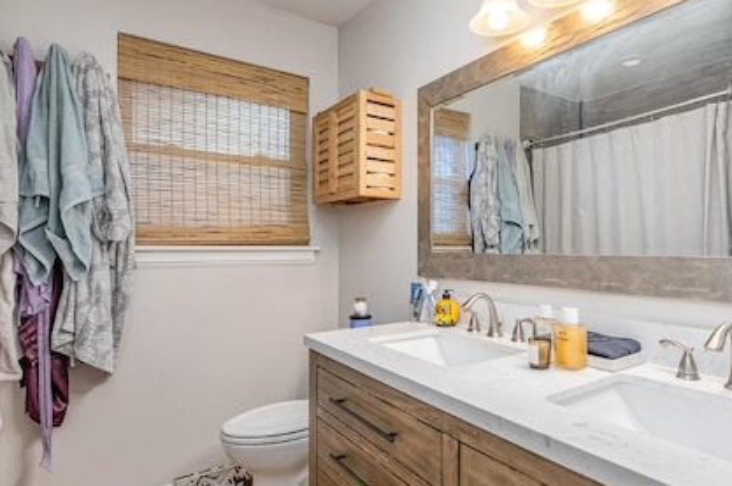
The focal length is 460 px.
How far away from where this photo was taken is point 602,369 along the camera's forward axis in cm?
101

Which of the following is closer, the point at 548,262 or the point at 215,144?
the point at 548,262

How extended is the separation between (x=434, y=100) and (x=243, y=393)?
1732 mm

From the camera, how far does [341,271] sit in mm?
2704

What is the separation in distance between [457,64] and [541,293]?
3.16 feet

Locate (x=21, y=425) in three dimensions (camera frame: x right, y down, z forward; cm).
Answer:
(-136, 75, 208)

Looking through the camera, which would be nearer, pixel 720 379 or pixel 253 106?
pixel 720 379

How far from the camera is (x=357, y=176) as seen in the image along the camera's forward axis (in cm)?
209

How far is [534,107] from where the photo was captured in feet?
4.81

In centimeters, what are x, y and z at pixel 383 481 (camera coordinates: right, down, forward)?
(5, 59, 113)

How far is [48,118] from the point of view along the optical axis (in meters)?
2.05

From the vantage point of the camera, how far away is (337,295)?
2.73 metres

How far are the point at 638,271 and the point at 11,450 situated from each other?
96.0 inches

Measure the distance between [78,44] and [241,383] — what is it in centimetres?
169

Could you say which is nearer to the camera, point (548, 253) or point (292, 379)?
point (548, 253)

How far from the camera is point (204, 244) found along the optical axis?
2406mm

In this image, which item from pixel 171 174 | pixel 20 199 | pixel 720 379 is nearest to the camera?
pixel 720 379

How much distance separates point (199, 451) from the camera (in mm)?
2382

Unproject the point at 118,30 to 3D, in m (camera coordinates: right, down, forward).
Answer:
(-1.07, -0.94, 2.28)

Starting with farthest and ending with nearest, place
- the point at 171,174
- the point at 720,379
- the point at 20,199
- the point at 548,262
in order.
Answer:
1. the point at 171,174
2. the point at 20,199
3. the point at 548,262
4. the point at 720,379

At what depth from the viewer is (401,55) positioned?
2.16 m

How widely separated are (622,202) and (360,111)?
4.05ft

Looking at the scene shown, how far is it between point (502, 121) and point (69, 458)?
226 centimetres
